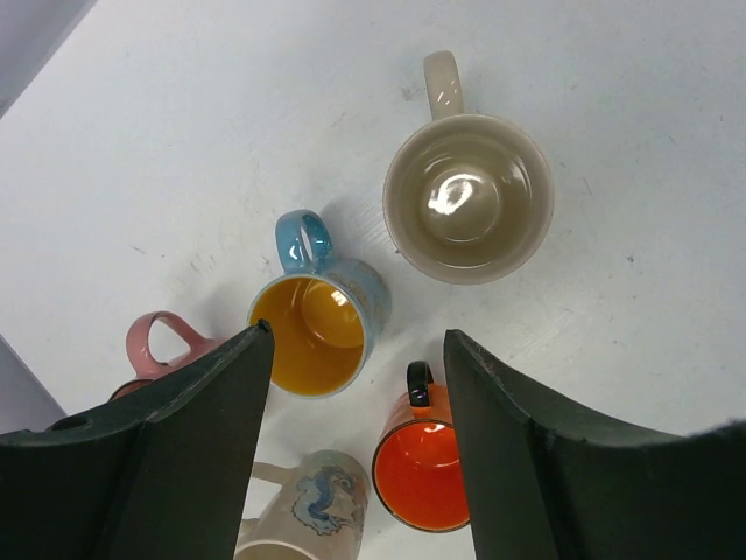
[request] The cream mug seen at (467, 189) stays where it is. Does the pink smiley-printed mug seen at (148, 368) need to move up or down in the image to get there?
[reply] up
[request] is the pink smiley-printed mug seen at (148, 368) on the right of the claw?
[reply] no
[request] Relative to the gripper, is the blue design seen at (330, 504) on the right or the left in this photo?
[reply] left
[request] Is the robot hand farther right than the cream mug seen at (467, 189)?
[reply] no
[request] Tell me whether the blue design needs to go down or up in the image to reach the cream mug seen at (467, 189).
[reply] up
